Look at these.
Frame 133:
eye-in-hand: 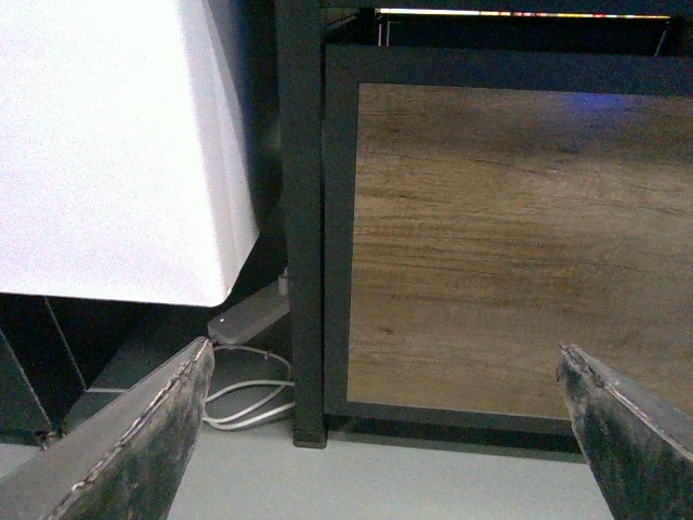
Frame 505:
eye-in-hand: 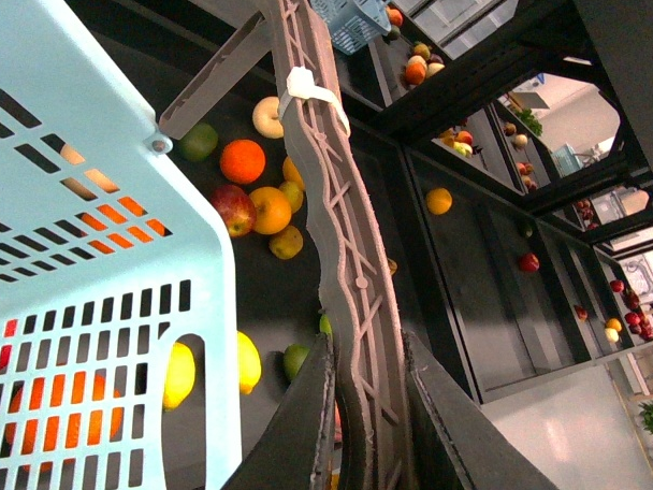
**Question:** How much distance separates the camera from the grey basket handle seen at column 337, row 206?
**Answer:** 107 millimeters

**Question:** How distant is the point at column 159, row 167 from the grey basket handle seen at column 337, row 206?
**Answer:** 168 millimeters

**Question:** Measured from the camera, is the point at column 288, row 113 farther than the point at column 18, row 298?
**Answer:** no

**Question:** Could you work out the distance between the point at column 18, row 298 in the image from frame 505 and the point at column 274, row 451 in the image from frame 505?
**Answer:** 323 millimeters

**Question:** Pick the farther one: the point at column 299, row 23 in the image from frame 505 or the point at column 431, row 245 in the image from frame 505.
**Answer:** the point at column 431, row 245 in the image from frame 505

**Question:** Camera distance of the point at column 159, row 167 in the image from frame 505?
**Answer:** 240 millimeters

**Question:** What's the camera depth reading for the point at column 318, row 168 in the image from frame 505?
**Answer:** 112 millimeters

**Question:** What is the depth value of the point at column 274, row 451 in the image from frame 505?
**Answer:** 63 millimeters

